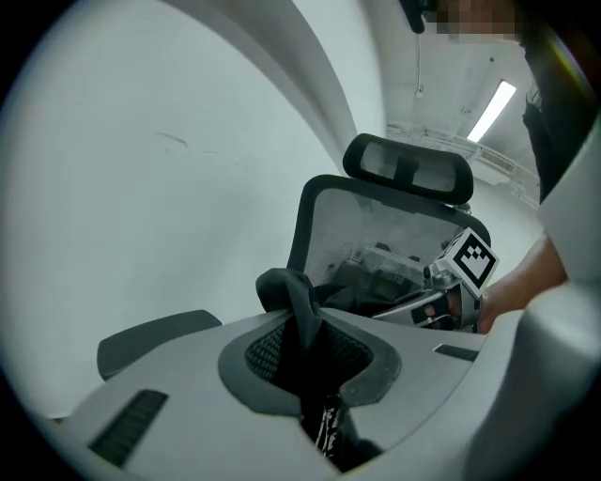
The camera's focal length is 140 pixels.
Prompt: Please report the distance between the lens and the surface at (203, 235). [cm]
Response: 36.6 cm.

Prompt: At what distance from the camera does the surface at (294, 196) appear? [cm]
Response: 69.3 cm.

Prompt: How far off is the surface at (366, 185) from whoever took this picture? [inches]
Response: 13.0 in.

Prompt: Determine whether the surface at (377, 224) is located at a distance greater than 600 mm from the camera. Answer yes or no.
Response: No.

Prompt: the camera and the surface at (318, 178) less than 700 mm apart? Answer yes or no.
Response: Yes.

